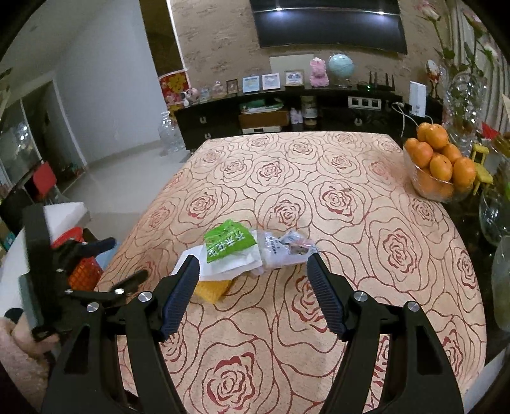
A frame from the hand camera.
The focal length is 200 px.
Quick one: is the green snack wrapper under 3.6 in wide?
Yes.
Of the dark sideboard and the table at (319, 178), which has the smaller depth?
The table.
